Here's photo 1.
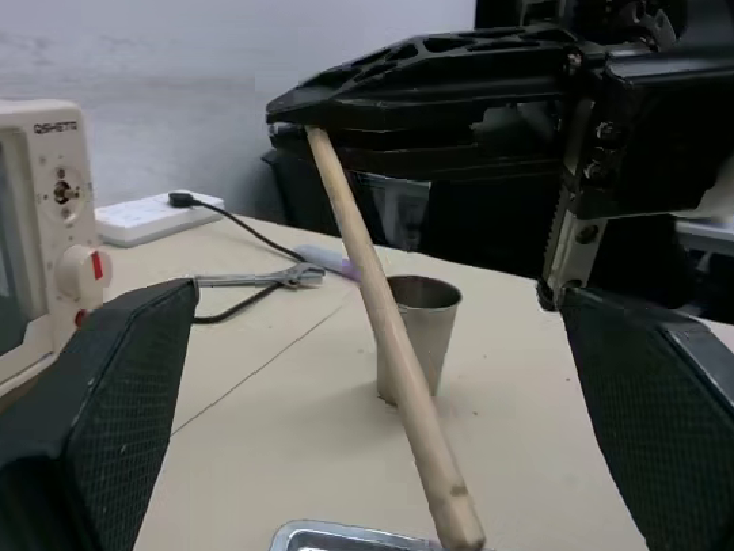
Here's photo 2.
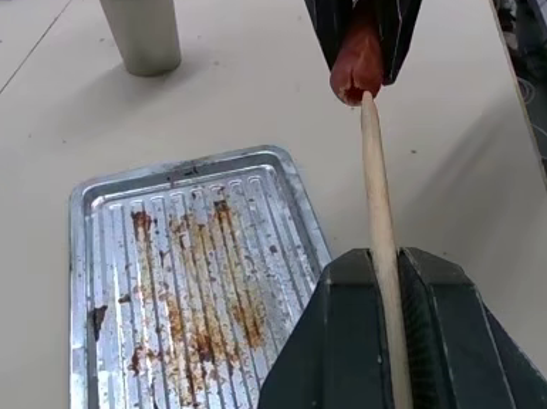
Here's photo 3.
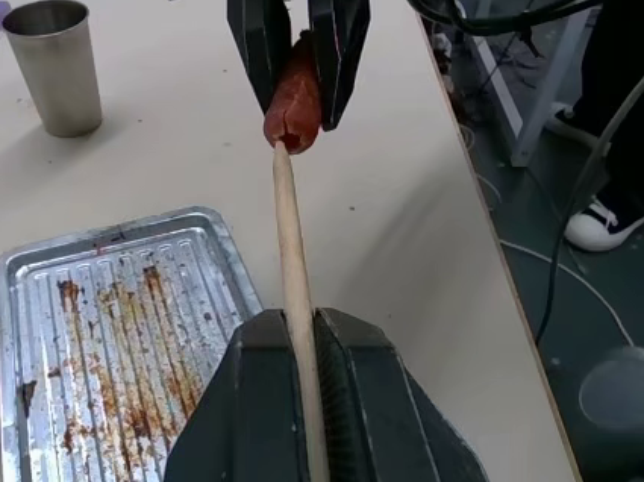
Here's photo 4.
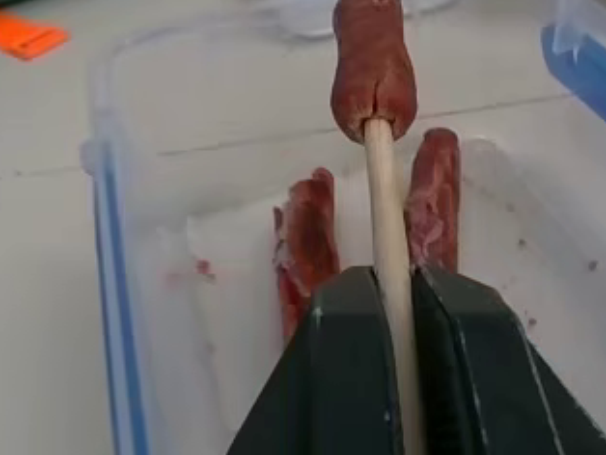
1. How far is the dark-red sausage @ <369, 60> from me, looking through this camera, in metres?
I'd say 0.133 m.
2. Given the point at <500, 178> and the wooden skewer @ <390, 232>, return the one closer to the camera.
The wooden skewer @ <390, 232> is nearer the lens.
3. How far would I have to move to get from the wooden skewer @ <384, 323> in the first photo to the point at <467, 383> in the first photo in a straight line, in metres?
That's roughly 0.364 m.
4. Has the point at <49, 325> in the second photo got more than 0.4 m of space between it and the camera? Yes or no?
no
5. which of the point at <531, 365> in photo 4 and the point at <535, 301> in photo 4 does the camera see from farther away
The point at <535, 301> in photo 4, it's more distant.
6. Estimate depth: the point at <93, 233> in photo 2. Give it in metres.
Its depth is about 0.338 m.
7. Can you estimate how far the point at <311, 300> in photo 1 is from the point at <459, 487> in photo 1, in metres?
Just about 0.492 m.
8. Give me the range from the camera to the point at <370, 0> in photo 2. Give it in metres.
Roughly 0.179 m from the viewpoint.
